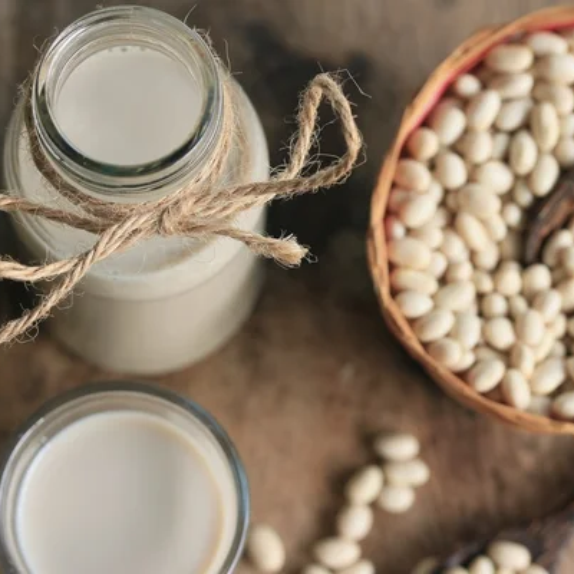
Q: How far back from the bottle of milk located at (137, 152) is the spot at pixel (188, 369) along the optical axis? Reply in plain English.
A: Around 10.5 cm, I think.
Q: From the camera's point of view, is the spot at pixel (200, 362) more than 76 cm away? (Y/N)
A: N
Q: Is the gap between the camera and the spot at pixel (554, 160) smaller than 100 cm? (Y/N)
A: Y
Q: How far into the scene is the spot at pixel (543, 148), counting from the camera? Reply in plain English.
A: That's 56.2 cm.
